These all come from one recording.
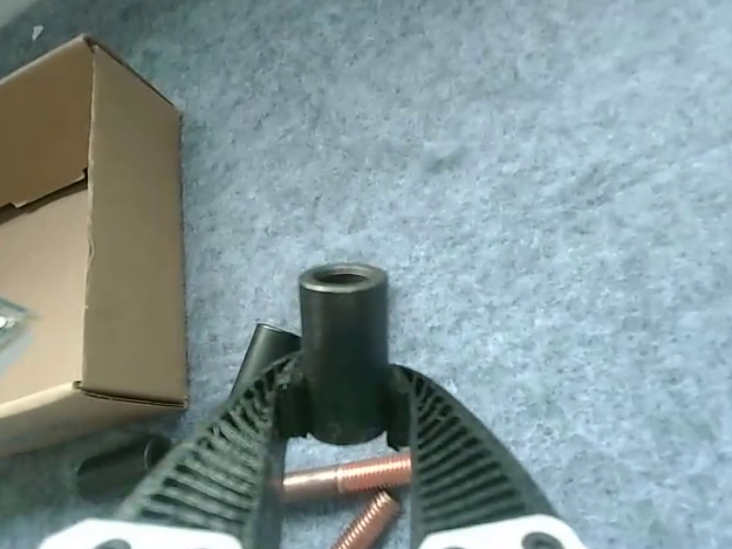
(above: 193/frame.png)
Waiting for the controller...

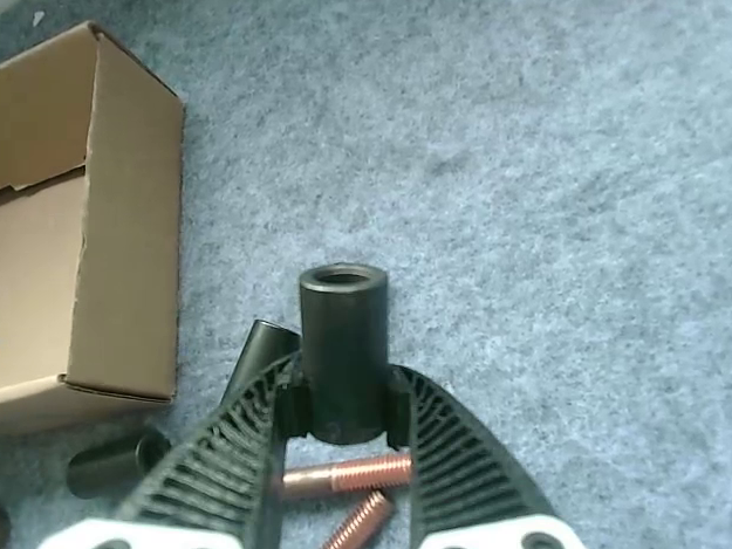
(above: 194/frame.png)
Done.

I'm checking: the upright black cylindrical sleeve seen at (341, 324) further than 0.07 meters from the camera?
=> yes
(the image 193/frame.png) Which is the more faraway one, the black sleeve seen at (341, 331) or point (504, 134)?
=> point (504, 134)
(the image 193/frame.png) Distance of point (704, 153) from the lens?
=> 0.164 meters
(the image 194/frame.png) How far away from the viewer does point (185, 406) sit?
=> 0.209 meters
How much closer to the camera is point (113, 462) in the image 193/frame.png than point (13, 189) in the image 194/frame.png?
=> 0.091 meters
